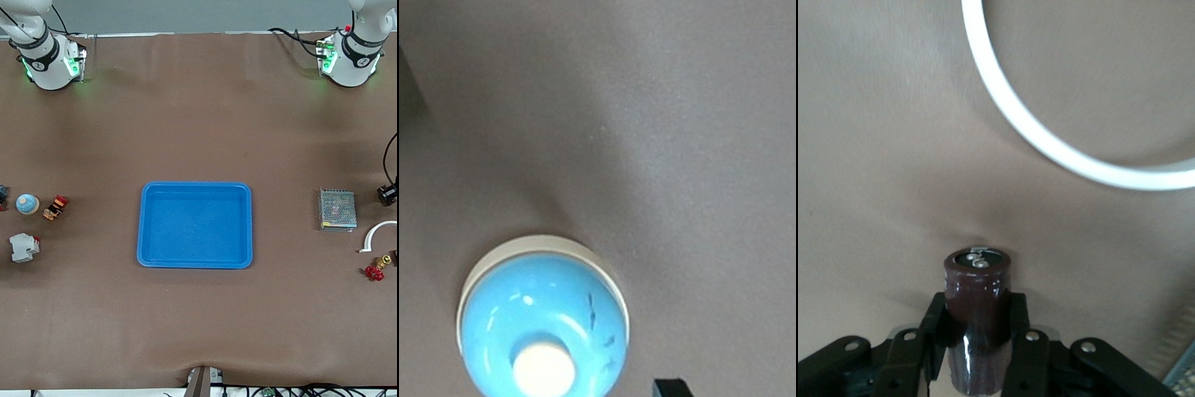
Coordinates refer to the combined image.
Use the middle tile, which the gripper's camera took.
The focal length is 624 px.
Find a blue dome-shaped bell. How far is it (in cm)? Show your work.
Position in the image: (543, 333)
Edge pixels: (459, 335), (627, 335)
Apparent size = 627 - 459 = 168 px
True size ≈ 5.8 cm
Depth = focal length × true size / apparent size = 624 × 5.8 / 168 = 21.5 cm
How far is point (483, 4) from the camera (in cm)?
21.7
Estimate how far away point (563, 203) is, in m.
0.230
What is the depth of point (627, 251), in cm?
23.3
